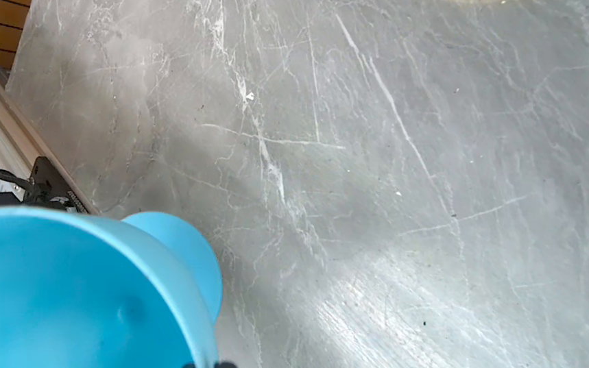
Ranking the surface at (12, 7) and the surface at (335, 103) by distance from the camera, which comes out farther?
The surface at (12, 7)
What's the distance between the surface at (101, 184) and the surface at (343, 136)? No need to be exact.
11 inches
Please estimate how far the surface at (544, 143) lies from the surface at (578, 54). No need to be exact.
2 inches
